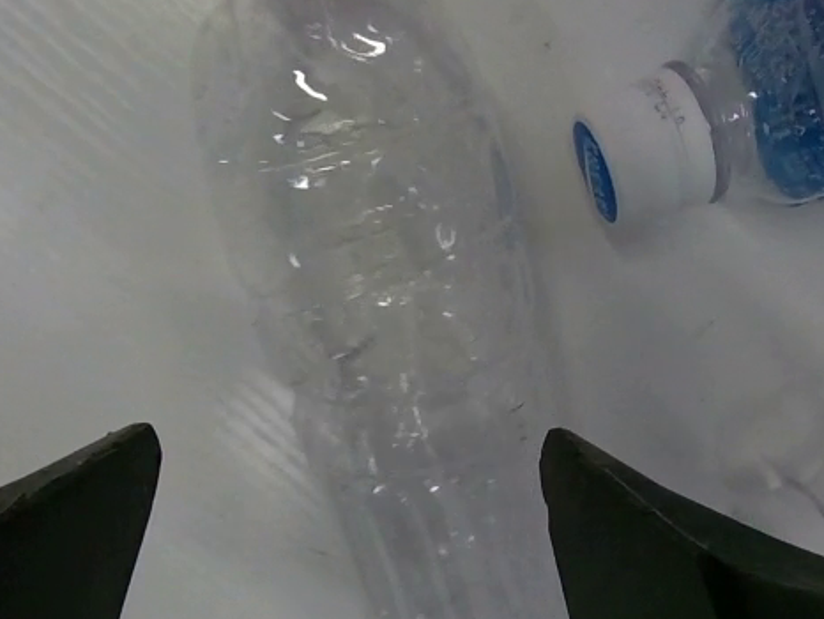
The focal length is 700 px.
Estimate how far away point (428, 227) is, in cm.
18.9
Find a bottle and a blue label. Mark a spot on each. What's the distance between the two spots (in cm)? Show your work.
Bottle: at (791, 106), depth ≈ 14.2 cm
Blue label: at (595, 168), depth ≈ 15.2 cm
Offset across the image ≈ 3.9 cm
Depth offset = 15.2 - 14.2 = 1.0 cm
Distance = √(offset across the image² + depth offset²) = √(3.9² + 1.0²) = 4.0 cm
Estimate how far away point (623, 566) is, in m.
0.10
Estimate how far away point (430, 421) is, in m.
0.21
